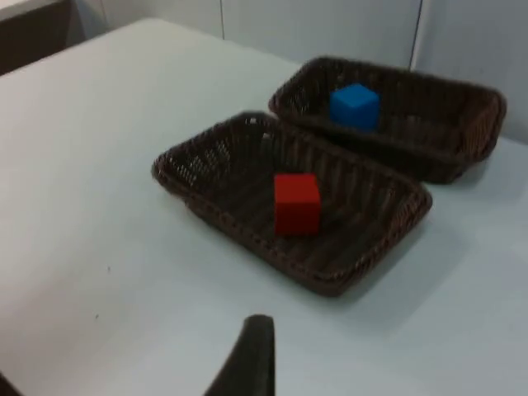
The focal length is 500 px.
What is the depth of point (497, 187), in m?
0.65
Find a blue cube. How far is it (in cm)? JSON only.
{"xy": [355, 105], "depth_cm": 68.2}
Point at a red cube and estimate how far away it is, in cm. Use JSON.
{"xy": [298, 198], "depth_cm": 54.5}
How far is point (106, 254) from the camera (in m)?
0.58
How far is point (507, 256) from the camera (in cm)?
55.9
